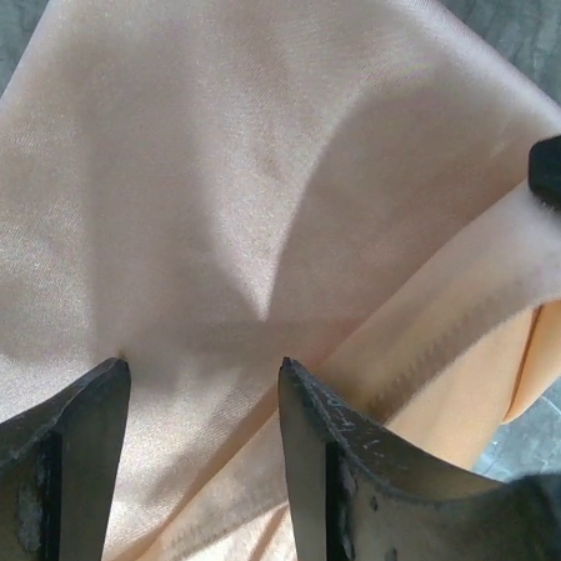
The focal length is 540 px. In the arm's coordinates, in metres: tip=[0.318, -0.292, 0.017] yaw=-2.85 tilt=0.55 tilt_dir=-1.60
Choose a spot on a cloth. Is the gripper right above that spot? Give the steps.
Cloth: at (244, 200)
Where the gripper would land: (197, 356)
Offset right in the picture ≈ 0.012 m
Offset up in the picture ≈ 0.044 m
Picture right, in the arm's axes = (cos(yaw), sin(yaw)) = (cos(-2.85), sin(-2.85)) = (-0.958, -0.287)
Picture up, in the arm's axes = (-sin(yaw), cos(yaw)) = (0.287, -0.958)
Move = offset right · picture right + offset up · picture up = 0.012 · (-0.958, -0.287) + 0.044 · (0.287, -0.958) = (0.001, -0.046) m
New position = tip + move = (0.318, -0.292) + (0.001, -0.046) = (0.319, -0.338) m
Length of the move = √(0.001² + (-0.046)²) = 0.046 m
Lined up (within 0.02 m)? 0.046 ≥ 0.02, so no
